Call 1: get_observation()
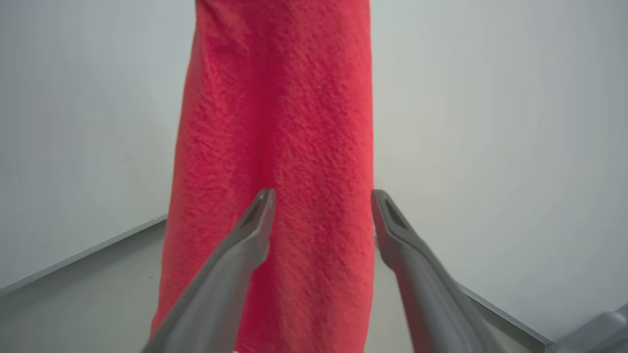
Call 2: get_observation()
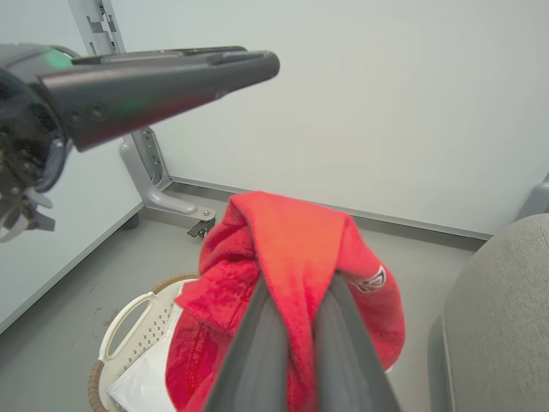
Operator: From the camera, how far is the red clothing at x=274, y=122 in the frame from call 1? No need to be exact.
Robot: 5 inches
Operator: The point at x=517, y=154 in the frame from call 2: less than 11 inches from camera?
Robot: nope
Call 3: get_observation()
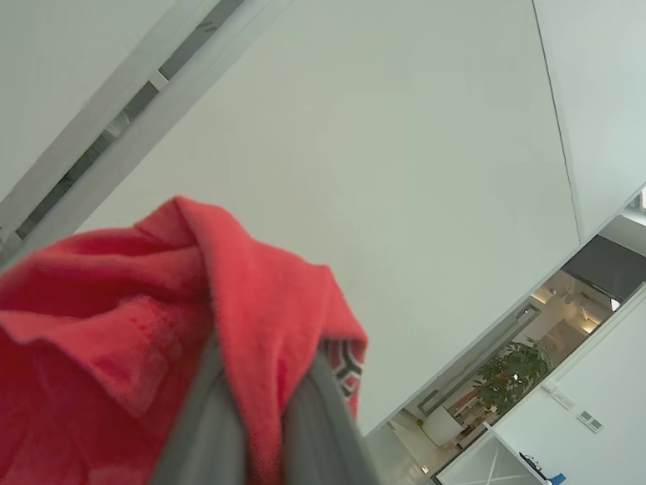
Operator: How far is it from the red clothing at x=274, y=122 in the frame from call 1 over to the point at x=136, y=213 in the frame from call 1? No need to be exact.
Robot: 23 inches
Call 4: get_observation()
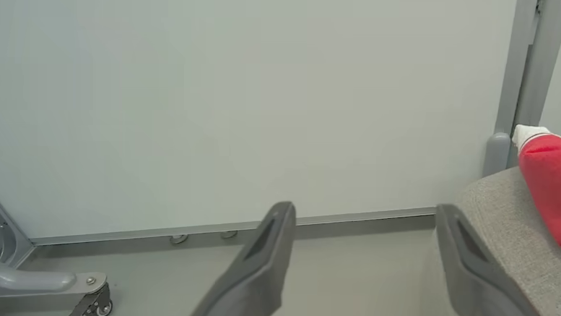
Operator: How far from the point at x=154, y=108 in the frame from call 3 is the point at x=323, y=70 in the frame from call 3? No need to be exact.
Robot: 9 inches
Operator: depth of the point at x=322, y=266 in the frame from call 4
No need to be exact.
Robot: 27 inches
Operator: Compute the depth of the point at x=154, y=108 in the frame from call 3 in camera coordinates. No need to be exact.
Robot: 18 inches
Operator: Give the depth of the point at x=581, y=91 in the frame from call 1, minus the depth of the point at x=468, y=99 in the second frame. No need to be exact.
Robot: -5 inches
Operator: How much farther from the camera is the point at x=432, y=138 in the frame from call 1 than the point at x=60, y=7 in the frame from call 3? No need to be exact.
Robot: 7 inches
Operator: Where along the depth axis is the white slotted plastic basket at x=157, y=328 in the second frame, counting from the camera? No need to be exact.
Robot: 19 inches
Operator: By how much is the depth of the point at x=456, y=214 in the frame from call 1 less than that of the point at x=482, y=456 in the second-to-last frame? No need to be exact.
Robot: 120 inches
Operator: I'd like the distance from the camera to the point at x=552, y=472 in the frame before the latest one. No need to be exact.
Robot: 126 inches
